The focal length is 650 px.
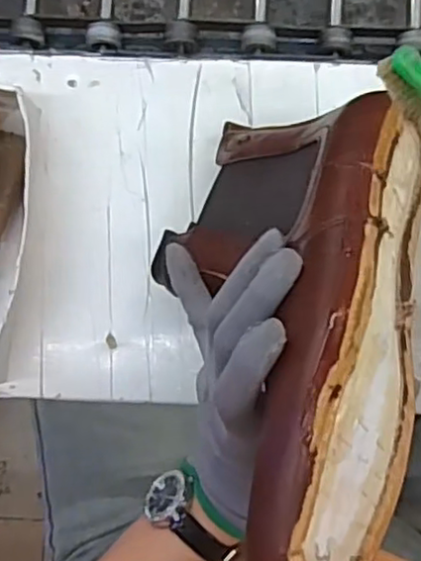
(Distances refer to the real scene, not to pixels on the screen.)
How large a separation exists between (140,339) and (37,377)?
72 millimetres

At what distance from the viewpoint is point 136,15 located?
64.8 cm

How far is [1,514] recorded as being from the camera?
1.24m

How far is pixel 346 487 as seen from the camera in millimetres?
261

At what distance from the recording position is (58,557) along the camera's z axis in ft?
1.74

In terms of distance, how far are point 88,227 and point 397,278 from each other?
0.720ft

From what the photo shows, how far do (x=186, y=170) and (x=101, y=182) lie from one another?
2.31 inches

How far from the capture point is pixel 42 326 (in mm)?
436

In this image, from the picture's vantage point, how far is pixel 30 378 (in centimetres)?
43.7

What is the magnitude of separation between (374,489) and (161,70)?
0.30 m

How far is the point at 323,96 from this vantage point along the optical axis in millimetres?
438

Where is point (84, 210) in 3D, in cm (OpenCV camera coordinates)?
(-8.5, -4.9, 44.1)

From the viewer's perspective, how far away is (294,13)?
0.64m

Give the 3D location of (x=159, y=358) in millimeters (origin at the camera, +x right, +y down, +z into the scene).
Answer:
(-33, 49, 434)

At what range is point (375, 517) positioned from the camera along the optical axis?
0.917 feet

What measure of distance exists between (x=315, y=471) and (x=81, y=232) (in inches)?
9.99

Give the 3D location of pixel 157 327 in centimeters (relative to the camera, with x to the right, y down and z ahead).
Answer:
(-3.5, 2.9, 43.5)
